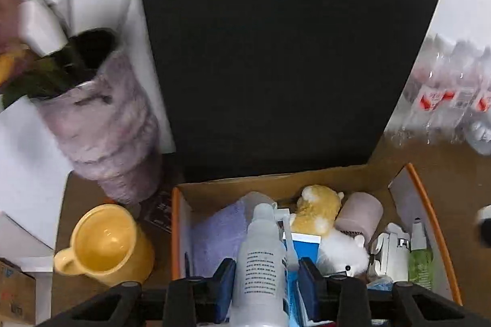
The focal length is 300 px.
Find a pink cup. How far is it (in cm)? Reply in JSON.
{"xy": [359, 216], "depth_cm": 37.8}
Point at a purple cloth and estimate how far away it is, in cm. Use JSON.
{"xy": [214, 237], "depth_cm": 36.6}
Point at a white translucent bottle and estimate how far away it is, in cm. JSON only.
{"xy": [259, 277], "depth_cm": 13.9}
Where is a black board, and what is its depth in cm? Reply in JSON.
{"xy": [283, 69], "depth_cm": 26.4}
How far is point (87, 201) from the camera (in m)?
0.439
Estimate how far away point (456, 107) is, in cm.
44.2
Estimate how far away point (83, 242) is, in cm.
34.0
